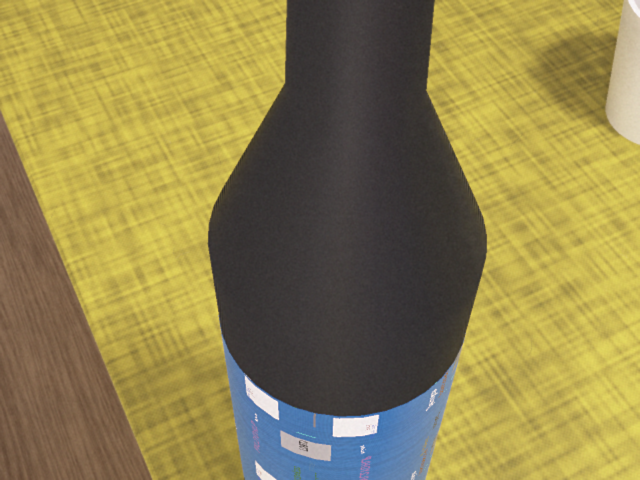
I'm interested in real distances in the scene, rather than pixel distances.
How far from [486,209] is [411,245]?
0.944ft

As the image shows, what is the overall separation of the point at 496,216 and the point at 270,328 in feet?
0.938

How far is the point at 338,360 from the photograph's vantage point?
0.719ft

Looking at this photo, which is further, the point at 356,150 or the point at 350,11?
the point at 356,150

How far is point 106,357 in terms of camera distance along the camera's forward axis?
16.75 inches

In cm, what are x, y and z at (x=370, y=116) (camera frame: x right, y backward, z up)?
(1.1, -18.2, 2.6)

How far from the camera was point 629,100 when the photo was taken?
0.494 m

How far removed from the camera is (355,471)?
10.88 inches

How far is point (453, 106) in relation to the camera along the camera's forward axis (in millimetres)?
531

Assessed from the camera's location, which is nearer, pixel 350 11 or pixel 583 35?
pixel 350 11

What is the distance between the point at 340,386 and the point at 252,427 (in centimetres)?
6.0

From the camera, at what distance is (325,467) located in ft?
0.899

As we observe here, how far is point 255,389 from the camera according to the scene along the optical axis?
0.253m

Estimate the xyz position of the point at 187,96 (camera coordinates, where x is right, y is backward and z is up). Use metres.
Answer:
(-0.081, -0.534, 0.088)

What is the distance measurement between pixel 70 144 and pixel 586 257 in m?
0.297

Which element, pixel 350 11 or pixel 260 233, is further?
pixel 260 233

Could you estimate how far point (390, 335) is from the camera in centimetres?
21.5

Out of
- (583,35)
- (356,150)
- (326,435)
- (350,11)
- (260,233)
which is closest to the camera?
(350,11)

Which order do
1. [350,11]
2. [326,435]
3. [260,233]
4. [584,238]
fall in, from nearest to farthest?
[350,11] → [260,233] → [326,435] → [584,238]

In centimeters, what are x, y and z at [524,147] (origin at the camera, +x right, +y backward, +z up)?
(12.0, -51.1, 5.4)

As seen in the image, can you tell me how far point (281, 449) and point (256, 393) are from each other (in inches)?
1.18

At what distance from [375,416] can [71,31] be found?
0.412 meters

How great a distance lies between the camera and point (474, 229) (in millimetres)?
225
